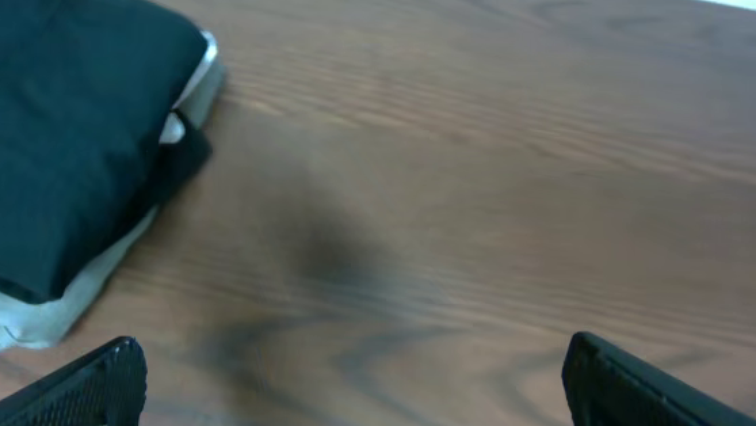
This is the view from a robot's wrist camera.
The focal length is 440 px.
How far forward, along the gripper's axis, is the dark cloth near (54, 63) from the tips of the jaws in mm?
181

I'm aiming for the dark cloth: left or right from here?
left

